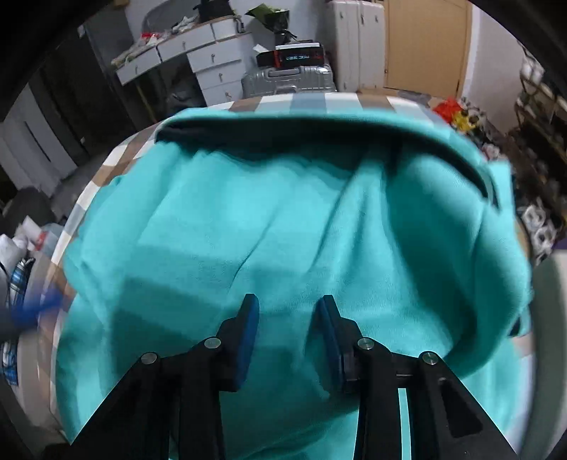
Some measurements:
Question: The teal hooded jacket near (284,219) is how far from the camera?
Answer: 6.0 in

Question: Pixel (217,345) is it farther from camera than pixel (262,73)?
Answer: No

Question: how far is pixel (344,181) from the teal hooded jacket near (284,219) in real life
Answer: 2.4 in

Question: Pixel (244,350) further away than pixel (303,231)?
Answer: No

Question: distance camera pixel (344,181)
Answer: 6.6 in

